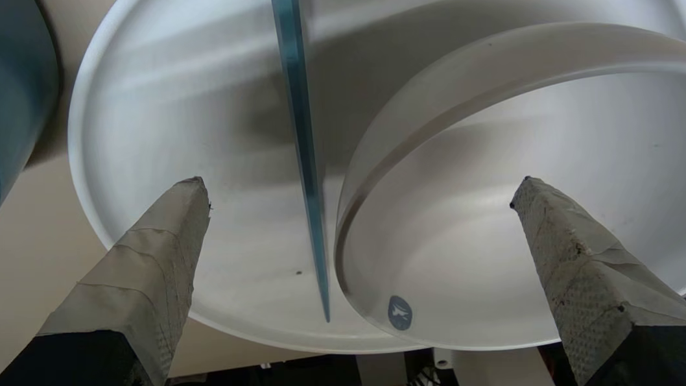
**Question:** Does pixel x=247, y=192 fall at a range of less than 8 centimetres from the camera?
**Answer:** No

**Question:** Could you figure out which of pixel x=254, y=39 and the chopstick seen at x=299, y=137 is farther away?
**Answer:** The chopstick seen at x=299, y=137

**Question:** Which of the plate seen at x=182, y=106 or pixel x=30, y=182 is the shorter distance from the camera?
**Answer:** The plate seen at x=182, y=106

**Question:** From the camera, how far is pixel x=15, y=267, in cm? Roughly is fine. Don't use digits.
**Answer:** Twenty-one centimetres

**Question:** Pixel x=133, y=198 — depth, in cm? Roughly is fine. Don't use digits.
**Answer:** Eighteen centimetres

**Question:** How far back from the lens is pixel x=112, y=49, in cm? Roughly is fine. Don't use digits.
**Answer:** Thirteen centimetres

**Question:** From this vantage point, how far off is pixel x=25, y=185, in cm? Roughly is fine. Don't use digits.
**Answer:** Eighteen centimetres

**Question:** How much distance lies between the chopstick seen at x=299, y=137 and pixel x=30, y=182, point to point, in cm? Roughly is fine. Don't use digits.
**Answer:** Twelve centimetres

